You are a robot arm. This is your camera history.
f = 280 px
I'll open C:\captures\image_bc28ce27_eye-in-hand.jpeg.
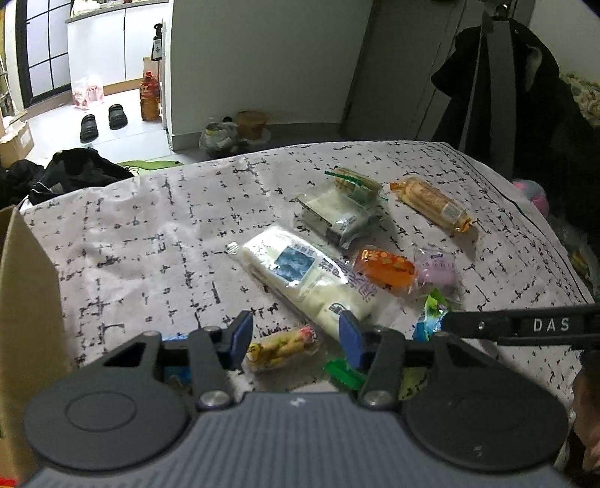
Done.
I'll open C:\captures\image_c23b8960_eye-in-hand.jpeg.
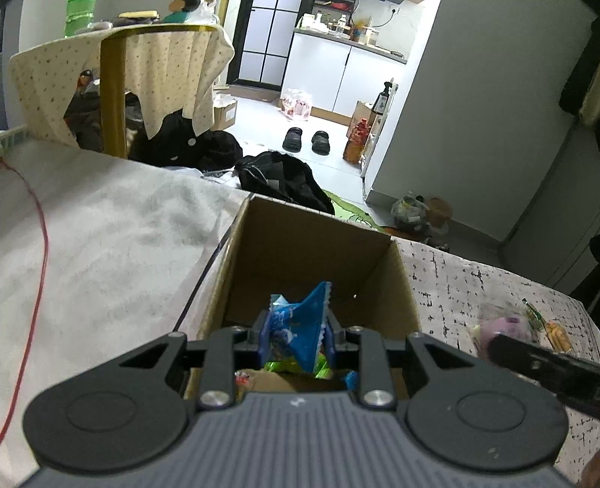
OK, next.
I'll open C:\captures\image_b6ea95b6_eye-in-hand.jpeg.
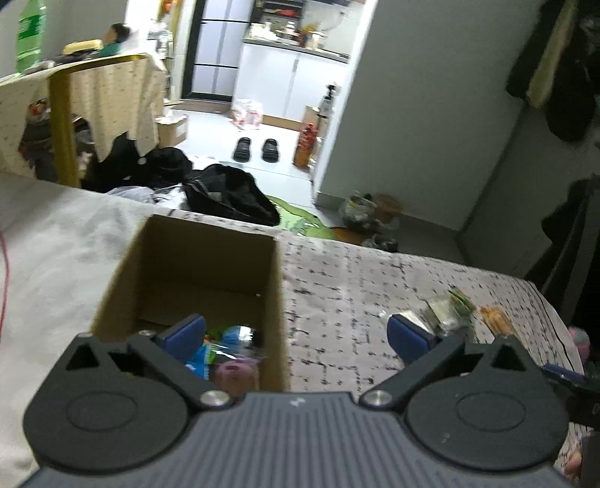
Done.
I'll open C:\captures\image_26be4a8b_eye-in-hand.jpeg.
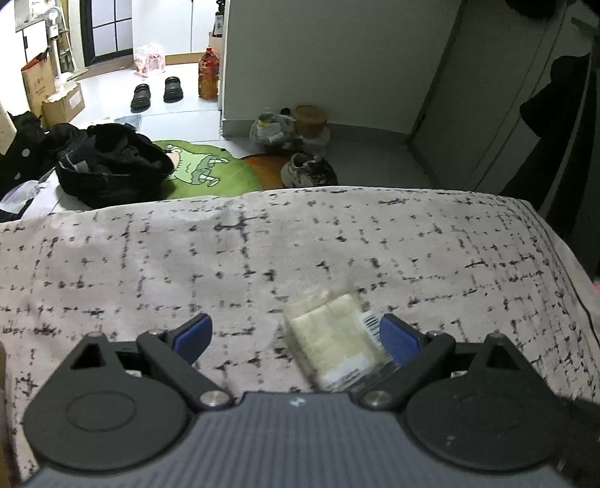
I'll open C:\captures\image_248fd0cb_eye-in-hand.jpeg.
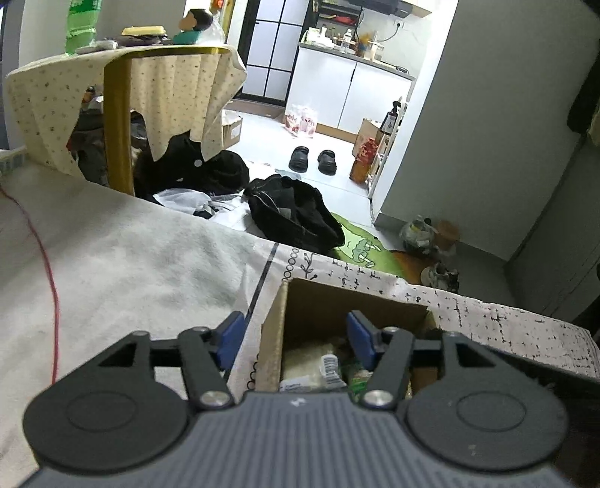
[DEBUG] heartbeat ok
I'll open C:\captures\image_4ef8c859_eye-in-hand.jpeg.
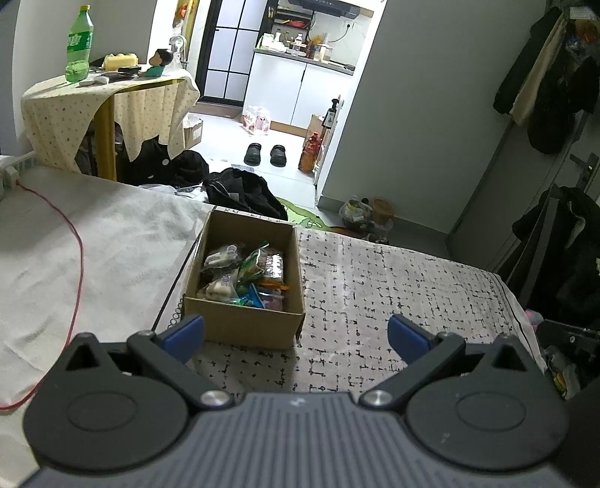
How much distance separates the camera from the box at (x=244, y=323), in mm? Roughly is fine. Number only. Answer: 347
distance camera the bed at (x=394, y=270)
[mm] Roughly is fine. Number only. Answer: 615
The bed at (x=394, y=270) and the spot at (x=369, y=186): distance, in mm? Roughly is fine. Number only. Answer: 1042
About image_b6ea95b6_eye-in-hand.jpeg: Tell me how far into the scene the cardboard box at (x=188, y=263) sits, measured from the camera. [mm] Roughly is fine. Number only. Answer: 316
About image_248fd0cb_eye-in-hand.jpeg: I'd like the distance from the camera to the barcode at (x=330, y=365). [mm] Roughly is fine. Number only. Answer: 218
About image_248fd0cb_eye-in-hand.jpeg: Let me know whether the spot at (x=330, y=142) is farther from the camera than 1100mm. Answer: yes
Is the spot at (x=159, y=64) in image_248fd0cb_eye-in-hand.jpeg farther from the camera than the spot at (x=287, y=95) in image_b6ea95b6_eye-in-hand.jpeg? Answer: no
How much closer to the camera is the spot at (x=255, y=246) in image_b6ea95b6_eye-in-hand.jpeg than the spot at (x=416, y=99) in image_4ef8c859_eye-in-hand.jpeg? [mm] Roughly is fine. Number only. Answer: 879
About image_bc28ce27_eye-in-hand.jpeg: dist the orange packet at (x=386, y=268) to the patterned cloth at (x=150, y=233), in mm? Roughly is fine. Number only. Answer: 219
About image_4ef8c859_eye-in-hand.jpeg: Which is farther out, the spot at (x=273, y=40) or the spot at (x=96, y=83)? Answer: spot at (x=273, y=40)
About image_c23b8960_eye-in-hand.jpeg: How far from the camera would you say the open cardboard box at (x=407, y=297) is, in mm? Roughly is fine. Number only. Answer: 221
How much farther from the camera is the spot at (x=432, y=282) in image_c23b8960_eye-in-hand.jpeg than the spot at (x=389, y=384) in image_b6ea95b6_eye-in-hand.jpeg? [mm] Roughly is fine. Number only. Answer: 312
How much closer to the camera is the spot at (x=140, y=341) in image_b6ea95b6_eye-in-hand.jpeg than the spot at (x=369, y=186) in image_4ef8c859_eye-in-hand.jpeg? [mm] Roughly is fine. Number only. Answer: 1471
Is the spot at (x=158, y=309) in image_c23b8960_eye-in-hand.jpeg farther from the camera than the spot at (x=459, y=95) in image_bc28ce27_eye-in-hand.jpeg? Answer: no
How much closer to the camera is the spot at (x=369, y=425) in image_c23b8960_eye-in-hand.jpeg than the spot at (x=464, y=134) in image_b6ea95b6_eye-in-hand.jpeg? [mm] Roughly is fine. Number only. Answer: 1096
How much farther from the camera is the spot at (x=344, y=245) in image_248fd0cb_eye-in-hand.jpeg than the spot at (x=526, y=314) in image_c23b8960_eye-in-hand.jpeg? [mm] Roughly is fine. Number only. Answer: 877
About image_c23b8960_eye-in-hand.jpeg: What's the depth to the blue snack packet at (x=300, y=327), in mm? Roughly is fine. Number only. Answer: 137
